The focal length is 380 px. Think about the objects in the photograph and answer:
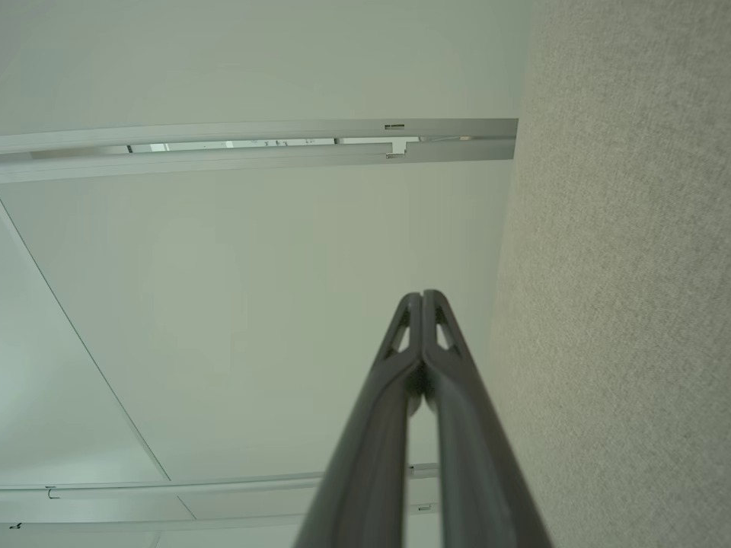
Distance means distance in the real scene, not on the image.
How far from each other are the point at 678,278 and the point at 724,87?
78mm

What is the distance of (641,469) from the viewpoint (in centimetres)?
18.1

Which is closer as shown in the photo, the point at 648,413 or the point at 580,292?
the point at 648,413

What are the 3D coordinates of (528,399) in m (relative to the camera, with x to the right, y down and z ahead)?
(0.155, 0.120, 0.340)

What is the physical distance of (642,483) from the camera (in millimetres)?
181

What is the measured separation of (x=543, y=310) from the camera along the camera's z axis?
11.66 inches

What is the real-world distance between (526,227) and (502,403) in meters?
0.222

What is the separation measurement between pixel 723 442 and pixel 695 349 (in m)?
0.038

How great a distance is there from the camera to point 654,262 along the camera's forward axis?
164mm

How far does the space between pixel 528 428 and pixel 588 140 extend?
0.266 m

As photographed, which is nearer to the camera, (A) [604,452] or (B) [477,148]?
(A) [604,452]

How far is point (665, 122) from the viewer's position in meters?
0.152

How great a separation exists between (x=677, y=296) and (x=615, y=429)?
0.096 meters

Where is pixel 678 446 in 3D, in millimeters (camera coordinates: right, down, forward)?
(145, 81, 155)

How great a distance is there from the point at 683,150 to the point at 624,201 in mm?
44

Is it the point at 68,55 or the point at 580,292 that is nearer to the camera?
the point at 580,292

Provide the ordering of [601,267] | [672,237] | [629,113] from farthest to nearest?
[601,267]
[629,113]
[672,237]

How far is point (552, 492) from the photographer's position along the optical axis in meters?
0.293

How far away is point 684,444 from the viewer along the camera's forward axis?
15.1 cm

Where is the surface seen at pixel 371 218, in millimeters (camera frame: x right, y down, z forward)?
(12, -106, 717)

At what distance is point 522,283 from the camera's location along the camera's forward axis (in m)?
0.346

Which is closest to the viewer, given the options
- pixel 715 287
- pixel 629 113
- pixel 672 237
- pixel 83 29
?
pixel 715 287

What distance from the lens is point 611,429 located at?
8.10 inches
